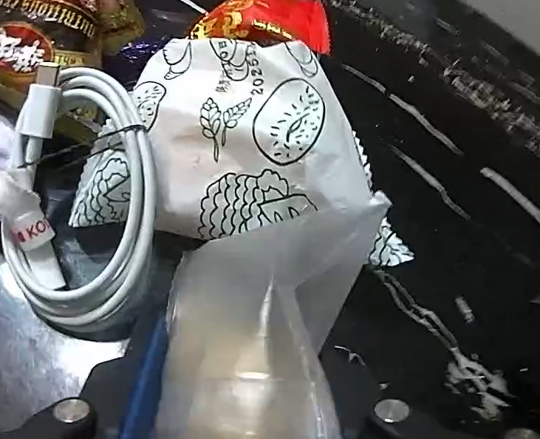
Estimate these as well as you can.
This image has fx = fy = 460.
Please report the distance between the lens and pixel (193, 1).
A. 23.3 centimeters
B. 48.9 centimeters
A. 23.3 centimeters
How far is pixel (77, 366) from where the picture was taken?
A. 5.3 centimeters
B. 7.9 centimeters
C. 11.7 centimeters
C. 11.7 centimeters
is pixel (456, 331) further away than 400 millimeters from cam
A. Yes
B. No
B. No
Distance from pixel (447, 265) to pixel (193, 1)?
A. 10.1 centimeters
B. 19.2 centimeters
B. 19.2 centimeters
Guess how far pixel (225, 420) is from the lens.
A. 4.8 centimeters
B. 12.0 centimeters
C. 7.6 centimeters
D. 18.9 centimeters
C. 7.6 centimeters
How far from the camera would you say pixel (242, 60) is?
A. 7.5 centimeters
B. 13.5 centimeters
B. 13.5 centimeters
